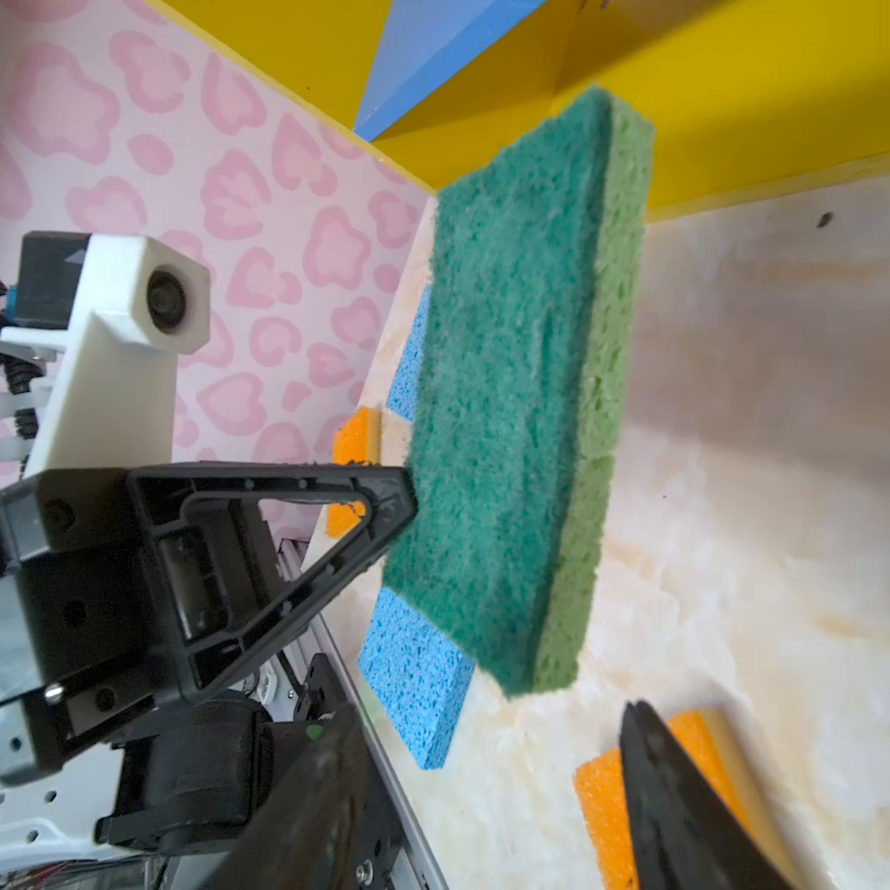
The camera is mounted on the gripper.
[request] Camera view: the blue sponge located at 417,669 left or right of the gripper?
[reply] Confirmed: left.
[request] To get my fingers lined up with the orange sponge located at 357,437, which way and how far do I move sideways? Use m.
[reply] About 0.13 metres to the left, I think.
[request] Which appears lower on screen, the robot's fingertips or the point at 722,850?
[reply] The point at 722,850 is lower in the photo.
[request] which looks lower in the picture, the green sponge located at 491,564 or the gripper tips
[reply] In the picture, the gripper tips appear lower than the green sponge located at 491,564.
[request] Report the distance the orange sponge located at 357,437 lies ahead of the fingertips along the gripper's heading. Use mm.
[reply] 400 millimetres or so.
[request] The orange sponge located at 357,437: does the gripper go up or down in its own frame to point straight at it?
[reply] Go down.
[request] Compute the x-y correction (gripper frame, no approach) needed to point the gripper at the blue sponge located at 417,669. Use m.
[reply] You'd move 0.05 metres to the left and 0.20 metres down.
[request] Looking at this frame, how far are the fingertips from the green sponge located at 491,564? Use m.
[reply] 0.04 metres.
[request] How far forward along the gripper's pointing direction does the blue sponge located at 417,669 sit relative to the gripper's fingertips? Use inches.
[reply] The blue sponge located at 417,669: 7 inches.
